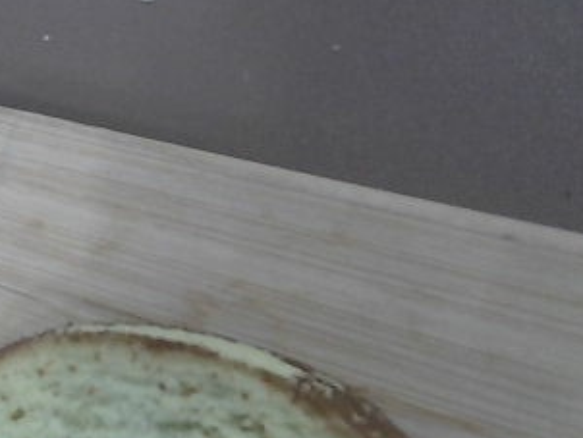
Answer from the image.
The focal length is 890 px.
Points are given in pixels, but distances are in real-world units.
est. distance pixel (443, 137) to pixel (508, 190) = 0.017 meters.
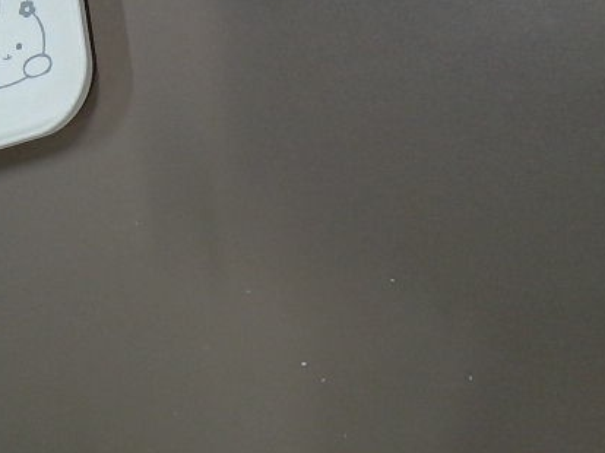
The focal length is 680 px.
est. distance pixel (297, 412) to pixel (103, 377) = 0.104 meters.
